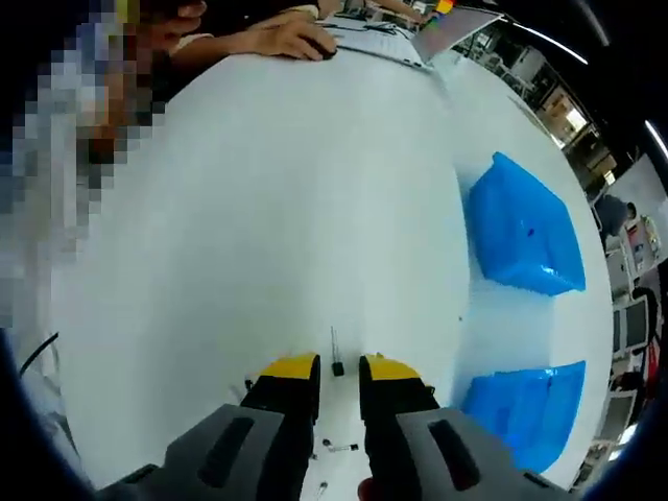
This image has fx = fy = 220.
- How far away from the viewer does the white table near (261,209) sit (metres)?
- 0.152 metres
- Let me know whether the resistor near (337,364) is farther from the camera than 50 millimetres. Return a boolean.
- True
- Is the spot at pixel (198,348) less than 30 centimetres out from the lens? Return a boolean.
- True
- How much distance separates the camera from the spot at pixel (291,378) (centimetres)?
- 7.3 centimetres
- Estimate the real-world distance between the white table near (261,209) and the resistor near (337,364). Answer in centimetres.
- 11.8 centimetres
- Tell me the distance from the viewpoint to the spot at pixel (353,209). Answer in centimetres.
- 16.5 centimetres
